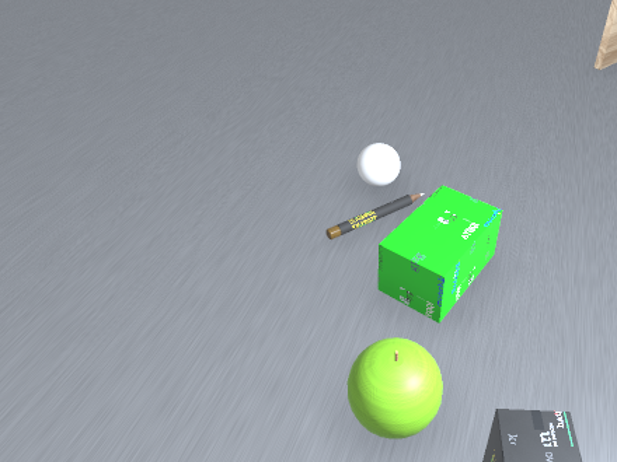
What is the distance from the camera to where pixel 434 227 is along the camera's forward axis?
1.767 feet

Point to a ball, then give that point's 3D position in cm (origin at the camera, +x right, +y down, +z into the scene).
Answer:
[379,164], at (9.0, -8.4, 66.7)

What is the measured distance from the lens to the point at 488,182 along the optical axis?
69.6 centimetres

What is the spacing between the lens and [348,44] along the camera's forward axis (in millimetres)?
1072

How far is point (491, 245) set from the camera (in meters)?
0.571

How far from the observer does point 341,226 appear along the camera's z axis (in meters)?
0.633

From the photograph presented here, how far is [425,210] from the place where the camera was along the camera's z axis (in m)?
0.559

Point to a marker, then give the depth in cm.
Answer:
(370,216), 64.5 cm

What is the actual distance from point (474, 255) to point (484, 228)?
2.9cm

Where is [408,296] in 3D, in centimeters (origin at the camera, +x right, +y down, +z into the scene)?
(10.2, 6.5, 54.0)

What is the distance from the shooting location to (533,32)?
42.67 inches

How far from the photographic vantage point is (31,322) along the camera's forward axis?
58.2 centimetres

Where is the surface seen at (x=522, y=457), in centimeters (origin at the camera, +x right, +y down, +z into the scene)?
(13.9, 14.6, 34.5)

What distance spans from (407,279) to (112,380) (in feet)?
0.913
